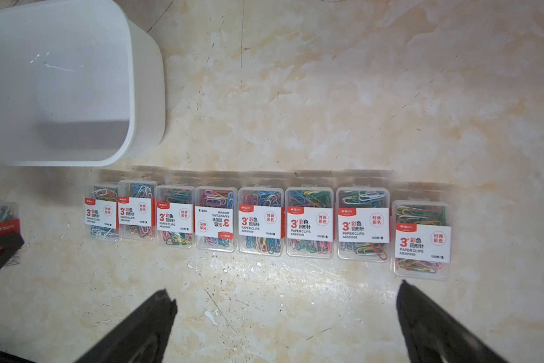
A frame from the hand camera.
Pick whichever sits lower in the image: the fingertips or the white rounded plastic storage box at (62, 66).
the fingertips

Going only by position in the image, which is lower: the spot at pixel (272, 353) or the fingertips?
the spot at pixel (272, 353)

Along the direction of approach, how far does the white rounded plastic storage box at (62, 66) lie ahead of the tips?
28.5 centimeters

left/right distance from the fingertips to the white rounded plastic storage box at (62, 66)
31.4 centimeters to the left

